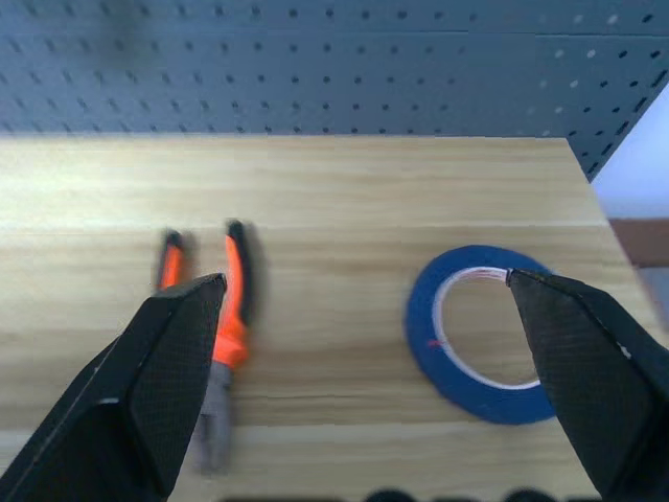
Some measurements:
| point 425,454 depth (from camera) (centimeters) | 22.0 |
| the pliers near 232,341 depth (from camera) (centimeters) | 23.0 |
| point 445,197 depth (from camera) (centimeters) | 32.5 |
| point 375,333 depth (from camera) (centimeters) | 25.7 |
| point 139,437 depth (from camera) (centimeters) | 6.2 |
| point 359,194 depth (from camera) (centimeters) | 32.4 |
